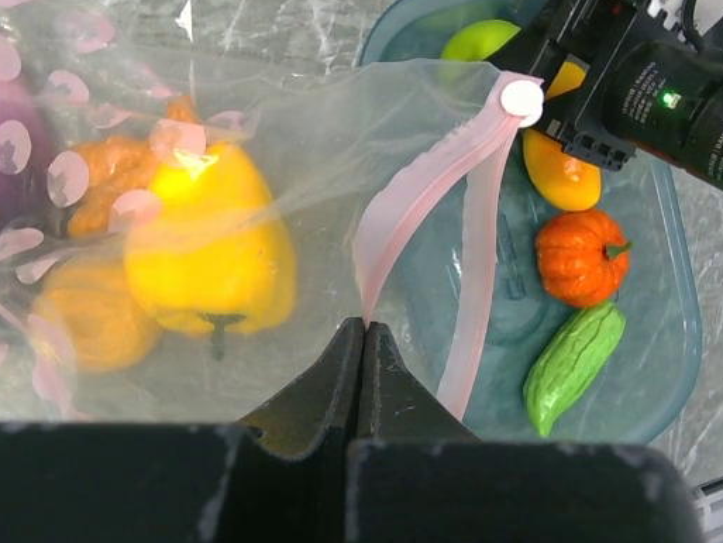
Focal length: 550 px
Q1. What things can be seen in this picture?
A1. zip bag, tray, toy fruits and vegetables, robot grippers

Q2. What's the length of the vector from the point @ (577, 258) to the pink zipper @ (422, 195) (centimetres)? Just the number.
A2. 28.4

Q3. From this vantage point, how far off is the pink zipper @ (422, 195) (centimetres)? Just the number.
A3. 17.9

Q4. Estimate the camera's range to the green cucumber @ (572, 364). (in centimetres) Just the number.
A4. 43.1

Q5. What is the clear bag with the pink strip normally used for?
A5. storing food or small items

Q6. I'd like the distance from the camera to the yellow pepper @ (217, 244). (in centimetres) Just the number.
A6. 28.3

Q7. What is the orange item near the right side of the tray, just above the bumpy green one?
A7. a small toy pumpkin

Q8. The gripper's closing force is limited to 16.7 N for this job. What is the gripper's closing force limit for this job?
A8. 16.7 N

